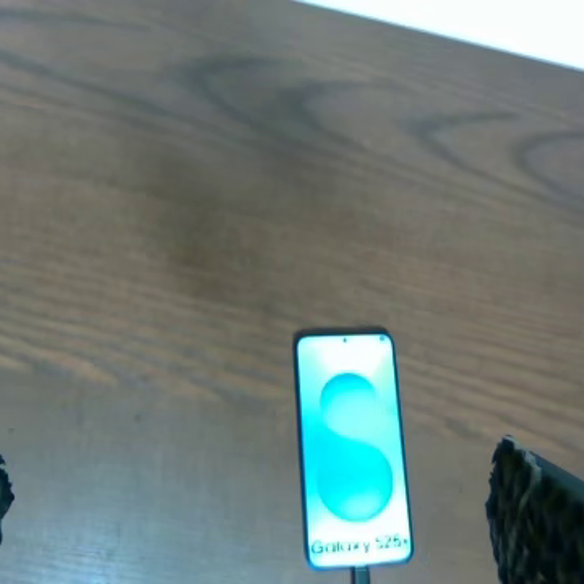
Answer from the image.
Estimate the left/right move needed to align the gripper with the phone located at column 347, row 446. Report lengths in mm. A rough figure will do.
66 mm right.
With 100 mm more along my pointing direction, would I still be short of the phone located at column 347, row 446? (yes/no)
Yes.
